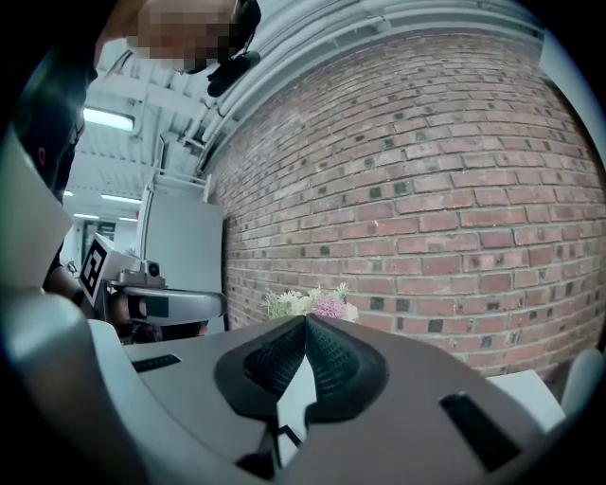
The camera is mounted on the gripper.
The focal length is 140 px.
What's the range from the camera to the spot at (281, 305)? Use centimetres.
25.5cm
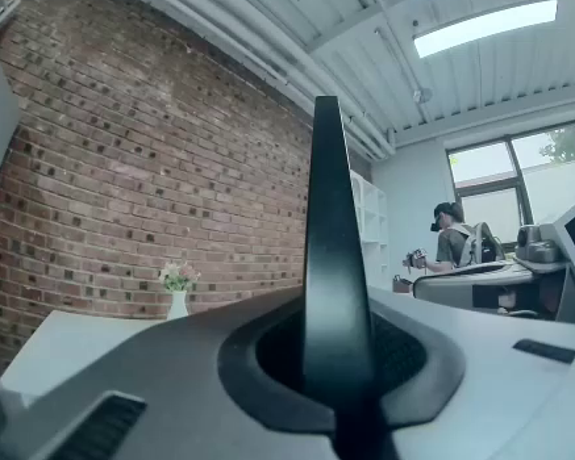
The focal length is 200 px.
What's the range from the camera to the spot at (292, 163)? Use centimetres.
177.3cm
